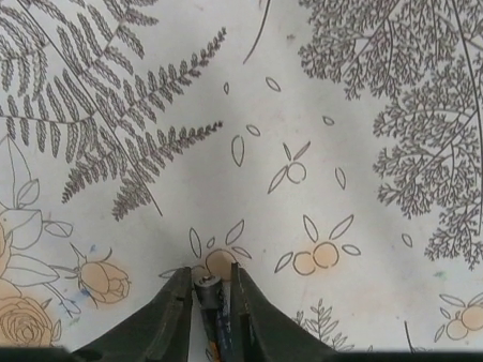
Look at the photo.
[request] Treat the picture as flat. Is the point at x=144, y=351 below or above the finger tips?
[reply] In the picture, the point at x=144, y=351 is below the finger tips.
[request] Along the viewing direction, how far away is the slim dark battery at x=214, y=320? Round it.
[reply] About 0.15 m from the camera.
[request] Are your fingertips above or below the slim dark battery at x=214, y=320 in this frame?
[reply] The fingertips appear above the slim dark battery at x=214, y=320 in the frame.
